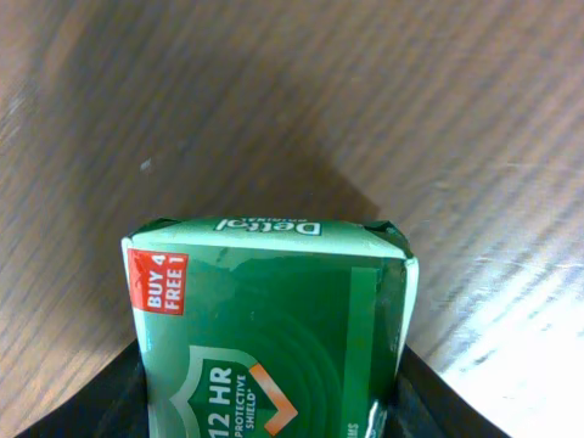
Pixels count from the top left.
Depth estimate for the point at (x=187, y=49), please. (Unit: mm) roughly 89 mm
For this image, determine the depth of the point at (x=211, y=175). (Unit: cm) roughly 9.4 cm
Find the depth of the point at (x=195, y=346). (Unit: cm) roughly 6.6 cm
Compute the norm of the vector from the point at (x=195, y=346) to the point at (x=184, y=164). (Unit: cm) roughly 4.6 cm
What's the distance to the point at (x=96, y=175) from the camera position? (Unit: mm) roughly 97 mm
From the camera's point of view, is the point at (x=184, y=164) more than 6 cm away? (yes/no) yes
